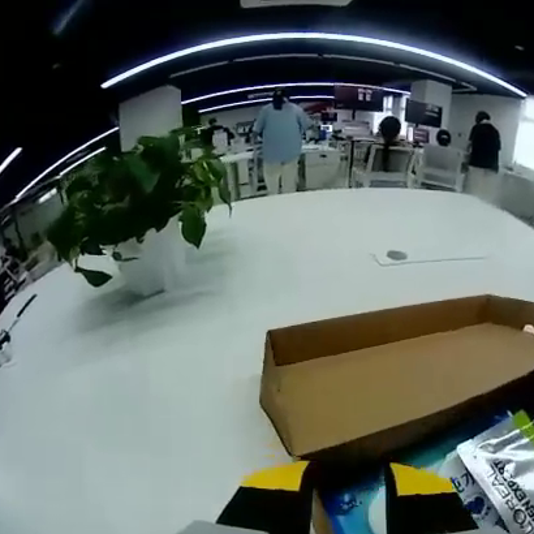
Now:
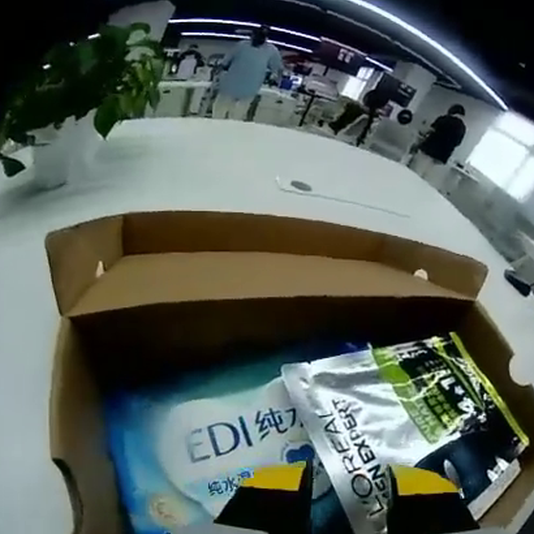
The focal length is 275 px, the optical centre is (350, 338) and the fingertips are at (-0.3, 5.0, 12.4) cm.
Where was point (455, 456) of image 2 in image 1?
out of view
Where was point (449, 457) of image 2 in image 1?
out of view
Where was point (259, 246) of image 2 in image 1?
[389, 338]
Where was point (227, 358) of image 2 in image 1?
[411, 447]
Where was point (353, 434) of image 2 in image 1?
[510, 483]
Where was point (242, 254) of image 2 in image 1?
[382, 349]
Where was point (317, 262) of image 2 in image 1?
[443, 341]
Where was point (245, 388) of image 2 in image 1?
[427, 466]
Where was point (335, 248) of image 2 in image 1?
[450, 321]
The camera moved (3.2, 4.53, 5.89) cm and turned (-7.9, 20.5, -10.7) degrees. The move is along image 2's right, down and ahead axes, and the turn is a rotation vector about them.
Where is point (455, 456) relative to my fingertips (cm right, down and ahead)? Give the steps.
In image 1: out of view, so can't triangulate
Depth by eye ≈ 14.5 cm
Right of the camera ≈ 6.2 cm
Down from the camera ≈ 7.0 cm
Offset = (right, down, depth) − fingertips = (6.2, 7.0, 14.5) − (-0.3, 5.0, 12.4) = (6.5, 2.0, 2.1) cm
Is that point where the fingertips would close? no
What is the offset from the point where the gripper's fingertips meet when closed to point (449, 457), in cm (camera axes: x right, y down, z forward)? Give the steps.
In image 1: out of view, so can't triangulate
Depth by eye ≈ 14.3 cm
Right of the camera ≈ 5.8 cm
Down from the camera ≈ 7.0 cm
Offset = (right, down, depth) − fingertips = (5.8, 7.0, 14.3) − (-0.3, 5.0, 12.4) = (6.1, 2.0, 1.9) cm
Is that point where the fingertips would close? no
